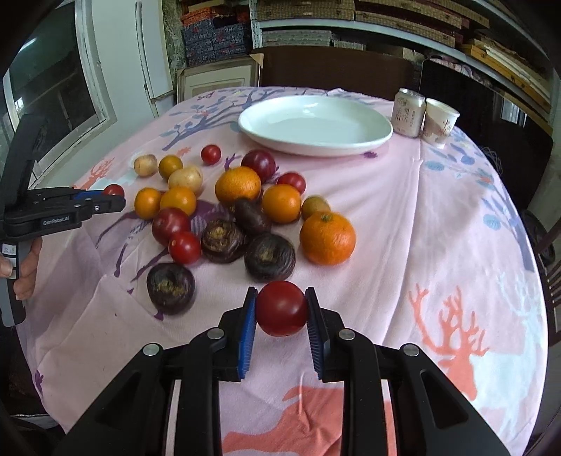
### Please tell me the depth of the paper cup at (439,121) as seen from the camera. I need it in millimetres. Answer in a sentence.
Looking through the camera, the paper cup at (439,121) is about 268mm away.

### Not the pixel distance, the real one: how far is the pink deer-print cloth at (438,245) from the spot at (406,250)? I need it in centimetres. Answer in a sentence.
A string stretched from the pink deer-print cloth at (438,245) to the spot at (406,250) would measure 4cm.

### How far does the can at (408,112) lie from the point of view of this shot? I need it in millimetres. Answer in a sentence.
The can at (408,112) sits 296mm from the camera.

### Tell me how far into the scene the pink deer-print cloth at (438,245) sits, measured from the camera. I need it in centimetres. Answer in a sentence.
From the viewpoint of this photo, the pink deer-print cloth at (438,245) is 18cm away.

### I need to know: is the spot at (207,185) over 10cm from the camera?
yes

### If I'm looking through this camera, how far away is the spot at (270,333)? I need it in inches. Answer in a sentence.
From where the picture was taken, the spot at (270,333) is about 4in away.

